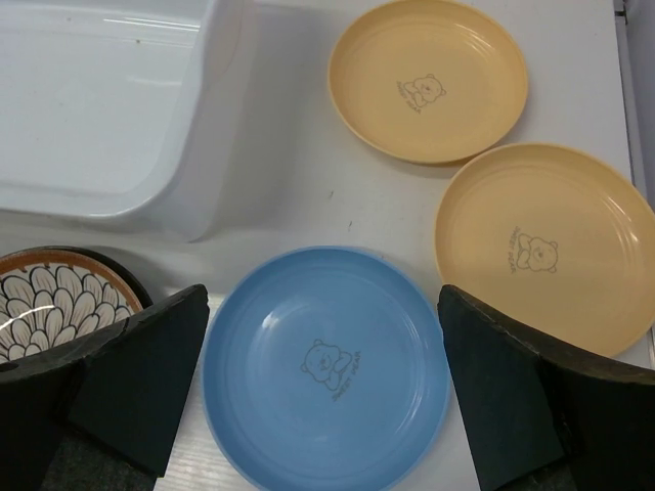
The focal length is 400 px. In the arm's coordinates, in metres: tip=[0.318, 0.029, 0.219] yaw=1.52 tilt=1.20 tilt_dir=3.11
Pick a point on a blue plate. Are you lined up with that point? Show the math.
Blue plate: pixel (325, 375)
Spot straight below the gripper: (341, 341)
Offset right in the image ≈ -0.014 m
Offset up in the image ≈ -0.029 m
Image right, in the arm's axes = (cos(yaw), sin(yaw)) = (cos(1.52), sin(1.52)) = (0.051, 0.999)
Image up, in the arm's axes = (-sin(yaw), cos(yaw)) = (-0.999, 0.051)
Move = offset right * image right + offset up * image up = -0.014 * (0.051, 0.999) + (-0.029) * (-0.999, 0.051) = (0.028, -0.015) m
Goal = tip + move = (0.318, 0.029) + (0.028, -0.015) = (0.346, 0.014) m
Distance to move = sqrt(0.028^2 + (-0.015)^2) = 0.032 m
Lined up (within 0.02 m)? 0.032 >= 0.02, so no
